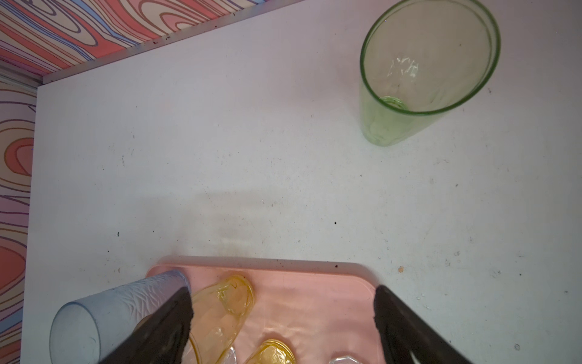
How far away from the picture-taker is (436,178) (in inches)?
10.08

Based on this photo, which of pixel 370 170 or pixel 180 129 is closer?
pixel 370 170

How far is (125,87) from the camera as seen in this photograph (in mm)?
431

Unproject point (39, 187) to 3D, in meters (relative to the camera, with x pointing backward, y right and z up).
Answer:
(-0.490, -0.582, -0.014)

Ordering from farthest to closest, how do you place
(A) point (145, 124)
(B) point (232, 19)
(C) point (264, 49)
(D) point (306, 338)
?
(A) point (145, 124) → (B) point (232, 19) → (C) point (264, 49) → (D) point (306, 338)

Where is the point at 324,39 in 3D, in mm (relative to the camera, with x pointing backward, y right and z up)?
(-315, 68, 205)

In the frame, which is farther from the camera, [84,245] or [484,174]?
[84,245]

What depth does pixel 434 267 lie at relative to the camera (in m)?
0.249

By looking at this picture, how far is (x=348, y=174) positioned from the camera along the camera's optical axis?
288 millimetres

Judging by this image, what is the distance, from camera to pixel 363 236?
0.275 meters

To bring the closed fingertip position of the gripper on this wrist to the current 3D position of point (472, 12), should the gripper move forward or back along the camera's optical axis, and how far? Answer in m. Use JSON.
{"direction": "forward", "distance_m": 0.045}

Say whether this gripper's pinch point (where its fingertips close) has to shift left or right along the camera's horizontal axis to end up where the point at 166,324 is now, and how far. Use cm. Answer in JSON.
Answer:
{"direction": "left", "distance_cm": 4.0}

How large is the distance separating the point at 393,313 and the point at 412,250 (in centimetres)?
21.4

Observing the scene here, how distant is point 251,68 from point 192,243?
29.8 cm

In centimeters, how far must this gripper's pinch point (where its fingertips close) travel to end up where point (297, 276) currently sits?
21.3

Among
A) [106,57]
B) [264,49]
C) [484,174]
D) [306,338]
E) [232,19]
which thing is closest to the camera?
[484,174]

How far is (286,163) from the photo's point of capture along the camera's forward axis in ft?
1.038

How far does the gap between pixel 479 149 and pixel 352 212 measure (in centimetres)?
16.5

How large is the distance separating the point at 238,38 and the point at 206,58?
0.224 feet

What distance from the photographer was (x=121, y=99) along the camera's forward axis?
1.418 feet

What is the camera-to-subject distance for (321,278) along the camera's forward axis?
0.931 feet

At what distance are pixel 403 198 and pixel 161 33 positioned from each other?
54.1cm

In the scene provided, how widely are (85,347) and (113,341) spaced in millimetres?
27

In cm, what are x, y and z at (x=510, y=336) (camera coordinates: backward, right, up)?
(-22.5, 25.3, -15.8)

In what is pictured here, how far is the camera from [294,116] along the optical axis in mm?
319

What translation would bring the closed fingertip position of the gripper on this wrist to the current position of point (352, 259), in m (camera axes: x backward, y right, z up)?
(-0.182, 0.096, -0.048)

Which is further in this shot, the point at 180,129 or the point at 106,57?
the point at 106,57
